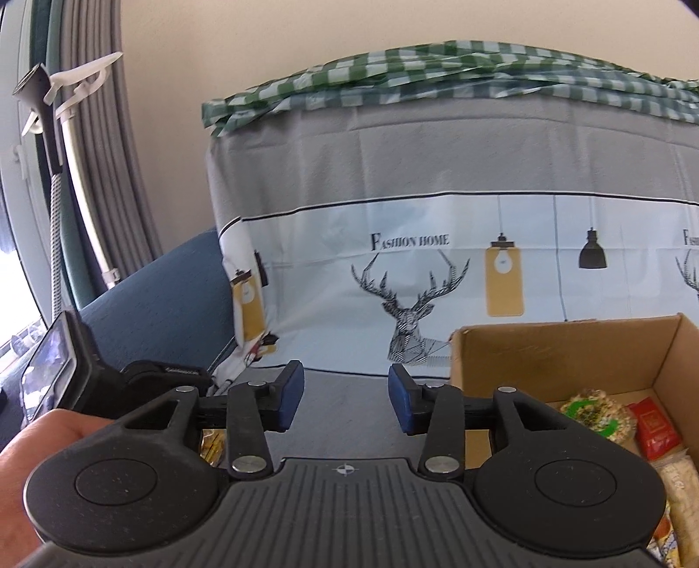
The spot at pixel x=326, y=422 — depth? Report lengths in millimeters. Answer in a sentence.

The picture puts the spot at pixel x=326, y=422 at a depth of 356 mm.

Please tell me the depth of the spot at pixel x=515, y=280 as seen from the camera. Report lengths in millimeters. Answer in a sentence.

Seen from the camera, the spot at pixel x=515, y=280 lies at a depth of 467 mm.

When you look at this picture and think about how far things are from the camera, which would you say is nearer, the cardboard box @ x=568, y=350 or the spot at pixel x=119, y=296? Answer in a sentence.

Between the cardboard box @ x=568, y=350 and the spot at pixel x=119, y=296, the one that comes first in depth is the cardboard box @ x=568, y=350.

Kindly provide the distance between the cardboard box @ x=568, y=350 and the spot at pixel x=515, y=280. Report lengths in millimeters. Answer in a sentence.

The straight-line distance between the cardboard box @ x=568, y=350 and the spot at pixel x=515, y=280 is 229 mm.

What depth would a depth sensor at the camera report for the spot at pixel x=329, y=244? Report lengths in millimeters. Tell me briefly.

The spot at pixel x=329, y=244 sits 541 mm from the camera.

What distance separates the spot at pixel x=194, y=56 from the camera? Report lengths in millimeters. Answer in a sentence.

Seen from the camera, the spot at pixel x=194, y=56 lies at a depth of 620 mm.

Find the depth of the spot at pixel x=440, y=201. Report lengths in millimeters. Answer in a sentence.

From the lens, the spot at pixel x=440, y=201 is about 490 mm away.

